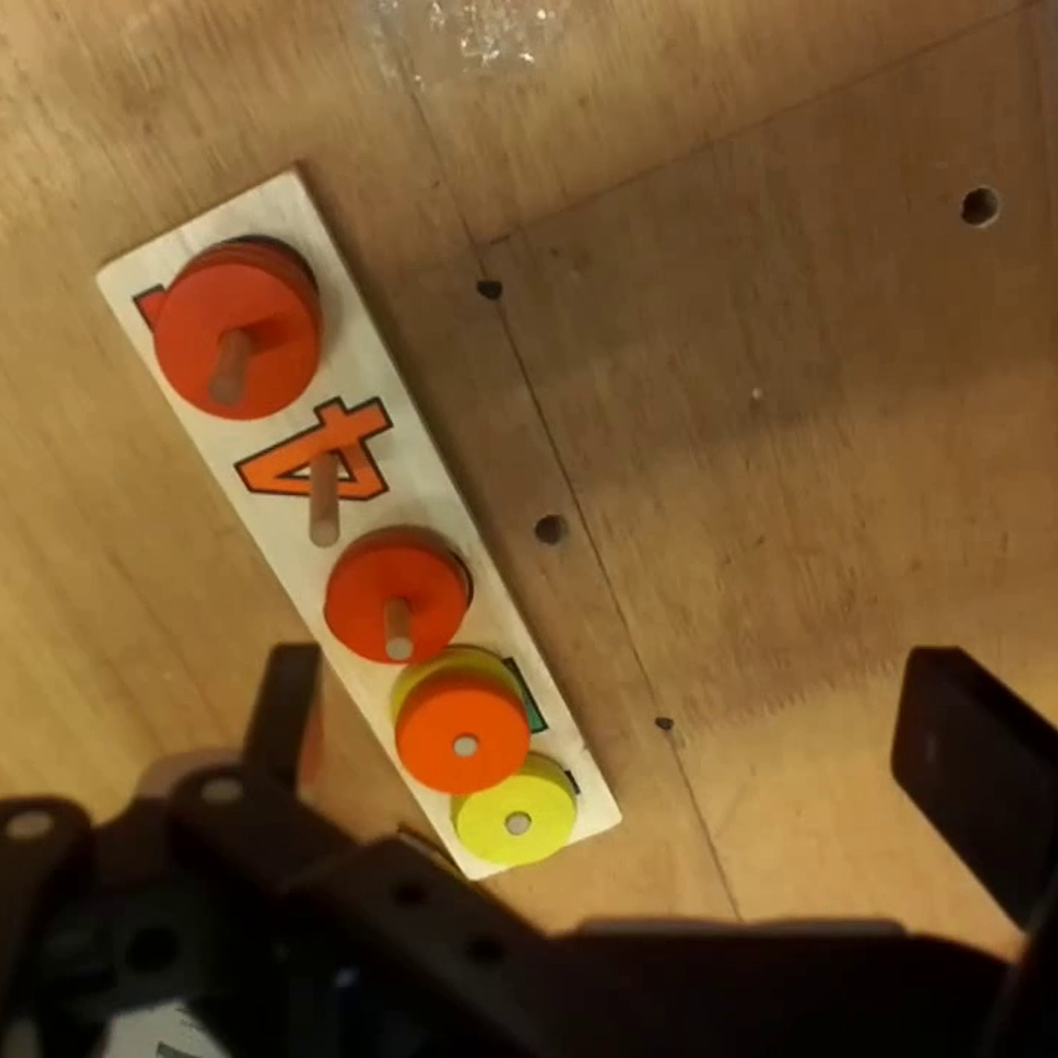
> If the bare peg and the yellow block seen at [515, 813] swapped places, on which side of the bare peg would the yellow block seen at [515, 813] then be in the image, left or right?
left
> Along the image's horizontal, which way should someone push the bare peg to move it toward the yellow block seen at [515, 813], left or right?
right
